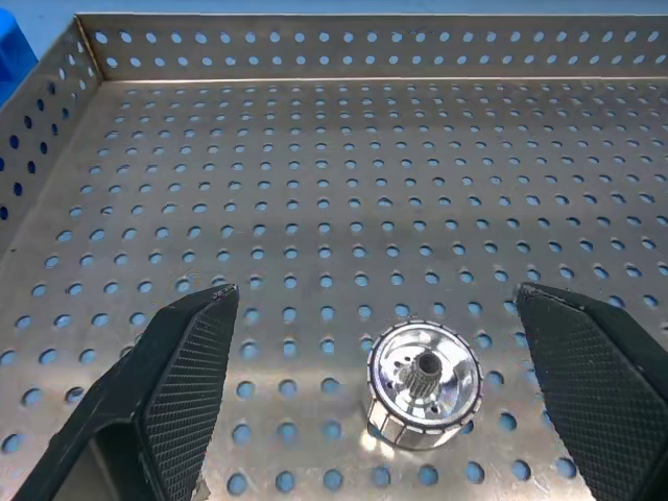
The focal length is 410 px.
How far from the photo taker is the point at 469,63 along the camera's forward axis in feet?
1.103

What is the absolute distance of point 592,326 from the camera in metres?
0.074

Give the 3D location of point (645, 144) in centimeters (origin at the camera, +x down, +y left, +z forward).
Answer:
(-7.7, -23.0, 29.7)

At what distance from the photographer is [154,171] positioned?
0.892 ft

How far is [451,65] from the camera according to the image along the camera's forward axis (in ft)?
1.105

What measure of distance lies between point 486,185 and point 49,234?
0.883 ft

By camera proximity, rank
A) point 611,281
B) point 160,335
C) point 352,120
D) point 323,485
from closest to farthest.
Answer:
point 160,335, point 323,485, point 611,281, point 352,120

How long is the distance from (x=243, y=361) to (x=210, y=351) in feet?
0.392

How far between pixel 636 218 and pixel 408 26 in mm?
211

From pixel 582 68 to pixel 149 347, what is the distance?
40.5 cm

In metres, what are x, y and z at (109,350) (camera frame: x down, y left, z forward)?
(0.048, 0.105, 0.196)

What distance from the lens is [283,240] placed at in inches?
9.36

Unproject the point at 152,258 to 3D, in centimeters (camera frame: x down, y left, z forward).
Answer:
(0.4, 9.8, 23.0)

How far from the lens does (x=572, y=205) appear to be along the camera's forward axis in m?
0.260

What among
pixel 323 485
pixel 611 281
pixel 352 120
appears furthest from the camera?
pixel 352 120

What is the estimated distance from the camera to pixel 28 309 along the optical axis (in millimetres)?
207

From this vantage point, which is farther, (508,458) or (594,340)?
(508,458)

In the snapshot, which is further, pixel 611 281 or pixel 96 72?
pixel 96 72

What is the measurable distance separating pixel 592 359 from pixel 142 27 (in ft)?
1.150

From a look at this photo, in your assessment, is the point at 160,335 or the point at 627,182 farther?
the point at 627,182

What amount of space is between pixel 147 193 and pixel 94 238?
0.136 feet

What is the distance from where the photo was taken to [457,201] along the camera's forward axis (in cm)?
26.0

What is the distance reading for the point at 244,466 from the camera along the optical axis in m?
0.168
